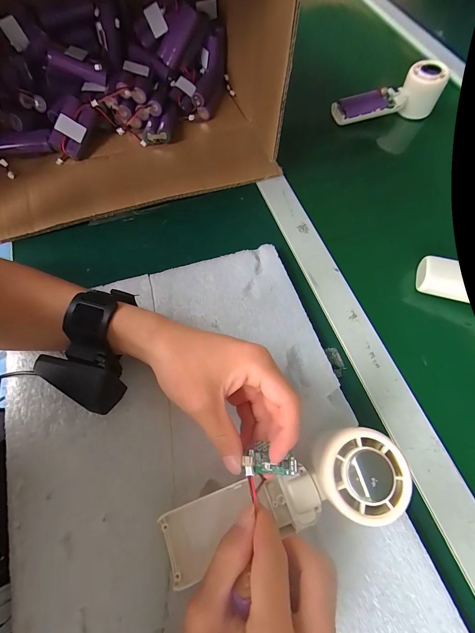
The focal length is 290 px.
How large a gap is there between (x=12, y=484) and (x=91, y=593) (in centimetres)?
9.8

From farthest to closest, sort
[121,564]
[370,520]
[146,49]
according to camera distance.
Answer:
[146,49] → [121,564] → [370,520]

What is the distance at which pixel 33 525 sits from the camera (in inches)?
8.28

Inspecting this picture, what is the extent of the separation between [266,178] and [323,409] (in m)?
0.295

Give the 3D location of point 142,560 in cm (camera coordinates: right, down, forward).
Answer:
(-6.7, 17.3, 20.6)

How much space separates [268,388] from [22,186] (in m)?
0.381

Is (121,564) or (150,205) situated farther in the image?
(150,205)

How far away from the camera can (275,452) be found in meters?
0.184

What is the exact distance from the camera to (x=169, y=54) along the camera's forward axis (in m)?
0.391

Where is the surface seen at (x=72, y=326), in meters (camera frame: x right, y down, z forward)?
(-0.125, 0.008, 0.220)

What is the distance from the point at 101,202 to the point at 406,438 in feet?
1.318

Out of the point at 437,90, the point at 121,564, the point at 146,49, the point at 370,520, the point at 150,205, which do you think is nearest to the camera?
the point at 370,520

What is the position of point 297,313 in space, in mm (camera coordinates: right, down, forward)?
(60, -3, 292)

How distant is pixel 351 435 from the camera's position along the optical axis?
19.4cm

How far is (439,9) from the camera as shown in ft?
2.380

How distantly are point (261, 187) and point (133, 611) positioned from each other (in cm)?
42.7

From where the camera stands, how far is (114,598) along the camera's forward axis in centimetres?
19.5

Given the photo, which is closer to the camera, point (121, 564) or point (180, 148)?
point (121, 564)

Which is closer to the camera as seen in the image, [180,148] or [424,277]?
[424,277]

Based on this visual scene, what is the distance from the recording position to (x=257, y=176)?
0.380 meters

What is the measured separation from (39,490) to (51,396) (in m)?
0.070

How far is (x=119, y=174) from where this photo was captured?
0.364 meters

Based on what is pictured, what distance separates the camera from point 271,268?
0.313 metres
